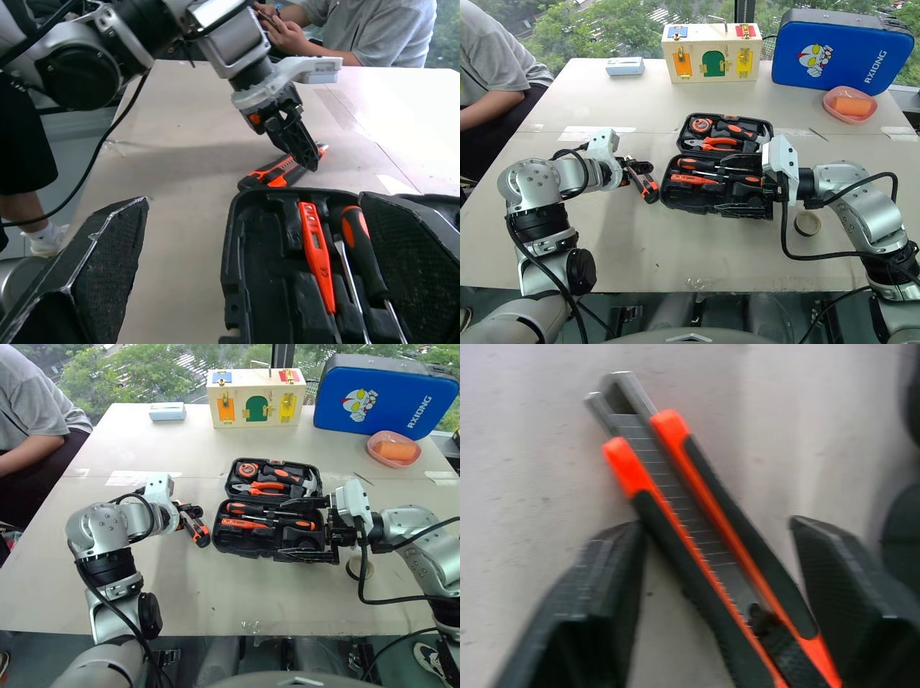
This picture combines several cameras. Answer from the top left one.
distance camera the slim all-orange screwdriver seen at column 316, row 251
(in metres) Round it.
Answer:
about 0.22 metres
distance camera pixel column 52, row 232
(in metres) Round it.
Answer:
about 0.97 metres
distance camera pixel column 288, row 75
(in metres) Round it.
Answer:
about 0.28 metres
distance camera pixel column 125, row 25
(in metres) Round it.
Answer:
about 0.23 metres
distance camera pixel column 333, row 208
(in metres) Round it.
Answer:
about 0.26 metres
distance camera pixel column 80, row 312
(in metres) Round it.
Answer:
about 0.06 metres
